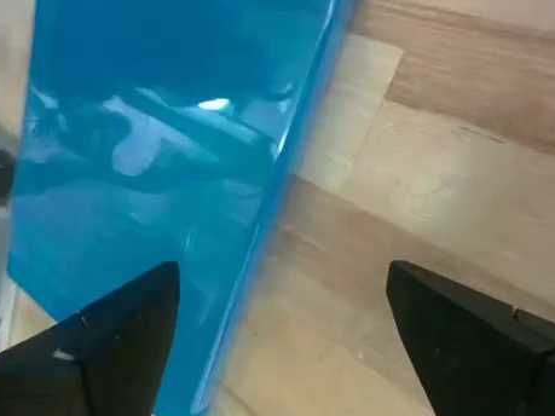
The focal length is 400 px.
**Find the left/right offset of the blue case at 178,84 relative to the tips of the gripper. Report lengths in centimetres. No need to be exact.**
4 cm to the left.

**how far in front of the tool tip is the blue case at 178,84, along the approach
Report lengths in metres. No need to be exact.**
0.05 m.

